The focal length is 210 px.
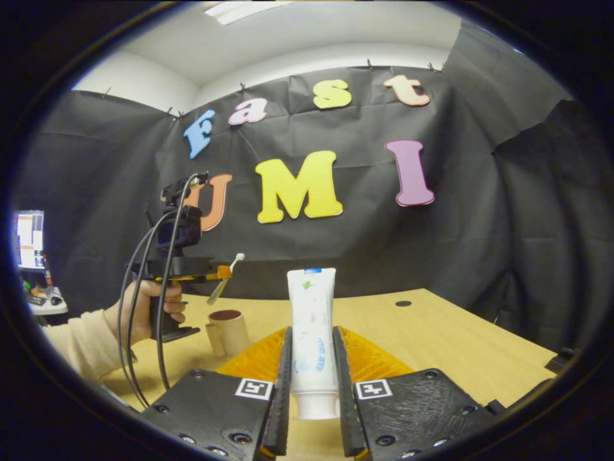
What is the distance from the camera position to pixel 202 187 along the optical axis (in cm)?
96.2

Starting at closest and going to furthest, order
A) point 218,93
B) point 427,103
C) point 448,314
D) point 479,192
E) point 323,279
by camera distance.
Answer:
point 323,279
point 448,314
point 479,192
point 427,103
point 218,93

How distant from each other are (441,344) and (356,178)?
69.6cm

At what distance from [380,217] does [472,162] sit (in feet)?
1.626

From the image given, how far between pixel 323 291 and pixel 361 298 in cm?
61.6

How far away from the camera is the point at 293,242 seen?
0.814 metres

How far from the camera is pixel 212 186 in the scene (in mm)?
946

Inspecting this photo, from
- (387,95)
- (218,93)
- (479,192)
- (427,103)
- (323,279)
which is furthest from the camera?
(218,93)

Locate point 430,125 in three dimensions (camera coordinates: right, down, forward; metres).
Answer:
(0.524, -0.526, 0.655)

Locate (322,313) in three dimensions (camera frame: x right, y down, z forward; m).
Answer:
(0.010, 0.063, 0.127)

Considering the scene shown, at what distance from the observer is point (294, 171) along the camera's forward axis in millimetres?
857

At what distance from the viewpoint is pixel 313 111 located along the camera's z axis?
87.7cm

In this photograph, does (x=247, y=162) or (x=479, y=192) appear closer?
(x=479, y=192)

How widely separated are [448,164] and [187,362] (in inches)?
41.60

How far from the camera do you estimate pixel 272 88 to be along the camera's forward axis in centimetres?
96.1

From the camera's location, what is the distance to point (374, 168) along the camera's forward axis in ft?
2.447

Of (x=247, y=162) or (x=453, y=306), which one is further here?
(x=247, y=162)

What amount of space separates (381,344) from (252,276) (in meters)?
0.622

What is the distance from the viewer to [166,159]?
1.078m

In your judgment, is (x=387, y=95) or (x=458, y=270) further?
(x=387, y=95)

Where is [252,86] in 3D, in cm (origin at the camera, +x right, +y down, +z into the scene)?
(-37.9, -109.6, 100.4)

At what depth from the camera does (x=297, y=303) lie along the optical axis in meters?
0.136

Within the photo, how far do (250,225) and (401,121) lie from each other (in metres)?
0.870
